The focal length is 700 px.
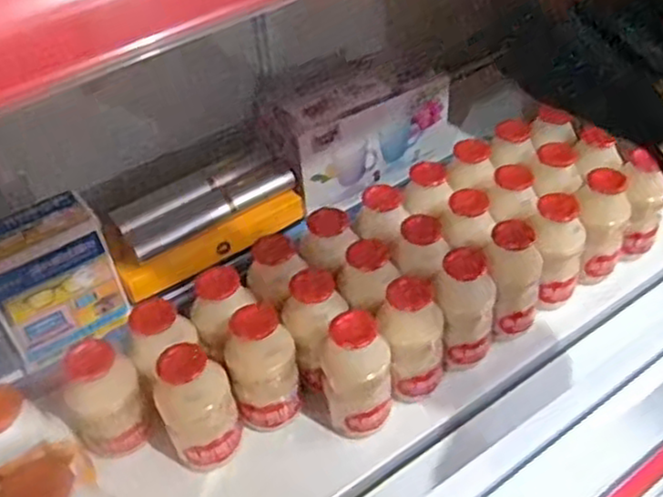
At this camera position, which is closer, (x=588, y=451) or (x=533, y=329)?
(x=533, y=329)

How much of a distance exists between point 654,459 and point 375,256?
552mm

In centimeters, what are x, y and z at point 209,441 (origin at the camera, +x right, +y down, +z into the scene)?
(-7.7, 12.2, 44.5)

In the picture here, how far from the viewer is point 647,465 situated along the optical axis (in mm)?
839

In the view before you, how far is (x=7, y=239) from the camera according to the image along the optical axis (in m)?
0.492

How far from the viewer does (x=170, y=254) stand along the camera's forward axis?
576mm

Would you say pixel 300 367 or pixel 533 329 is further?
pixel 533 329

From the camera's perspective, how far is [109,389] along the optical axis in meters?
0.454

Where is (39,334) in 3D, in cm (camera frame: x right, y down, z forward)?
(-21.5, 6.3, 52.3)

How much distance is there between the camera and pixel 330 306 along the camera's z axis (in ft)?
1.549

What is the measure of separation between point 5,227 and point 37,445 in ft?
0.566

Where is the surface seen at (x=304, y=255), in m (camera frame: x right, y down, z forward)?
(-0.019, 0.005, 0.500)

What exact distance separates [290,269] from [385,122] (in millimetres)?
205

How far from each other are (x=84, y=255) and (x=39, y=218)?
0.039 m

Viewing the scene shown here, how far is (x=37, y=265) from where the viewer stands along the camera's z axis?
19.52 inches

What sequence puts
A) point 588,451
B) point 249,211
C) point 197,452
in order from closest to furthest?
point 197,452 < point 249,211 < point 588,451

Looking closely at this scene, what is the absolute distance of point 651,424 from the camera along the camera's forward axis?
81.5 cm

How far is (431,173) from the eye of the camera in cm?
54.9

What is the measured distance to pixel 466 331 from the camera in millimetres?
486

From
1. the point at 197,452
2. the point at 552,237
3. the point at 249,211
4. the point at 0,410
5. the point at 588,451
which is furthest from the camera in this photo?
the point at 588,451

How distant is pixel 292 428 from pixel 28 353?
204 millimetres

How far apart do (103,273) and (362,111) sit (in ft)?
0.834

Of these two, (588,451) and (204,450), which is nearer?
(204,450)
